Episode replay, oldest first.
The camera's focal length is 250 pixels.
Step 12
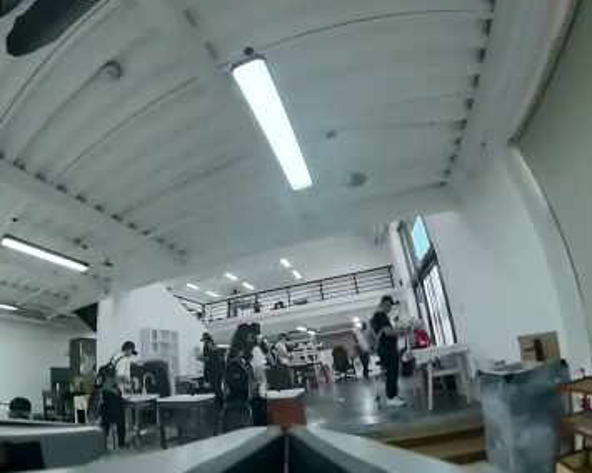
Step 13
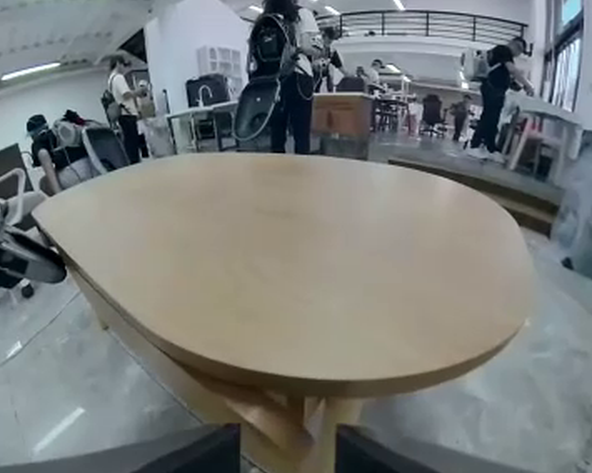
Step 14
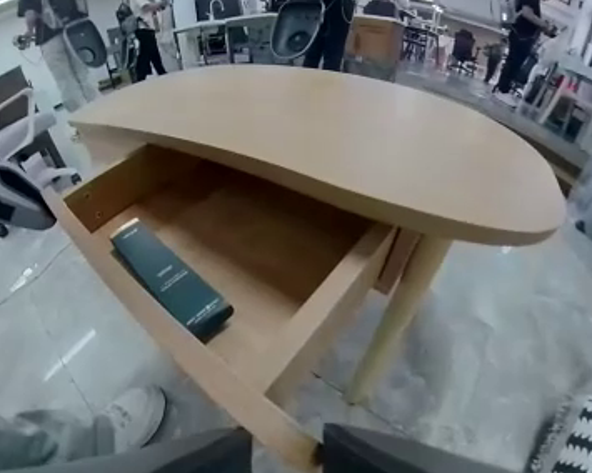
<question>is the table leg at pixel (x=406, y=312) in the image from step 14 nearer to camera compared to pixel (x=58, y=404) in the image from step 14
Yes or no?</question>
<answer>yes</answer>
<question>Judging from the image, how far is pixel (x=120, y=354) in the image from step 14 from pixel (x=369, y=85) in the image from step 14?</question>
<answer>2.7 feet</answer>
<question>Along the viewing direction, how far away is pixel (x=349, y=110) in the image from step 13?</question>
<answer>7.7 feet</answer>
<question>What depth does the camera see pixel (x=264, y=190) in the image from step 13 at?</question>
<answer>1.0 feet</answer>
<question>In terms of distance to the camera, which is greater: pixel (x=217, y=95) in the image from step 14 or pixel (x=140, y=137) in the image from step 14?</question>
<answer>pixel (x=217, y=95) in the image from step 14</answer>
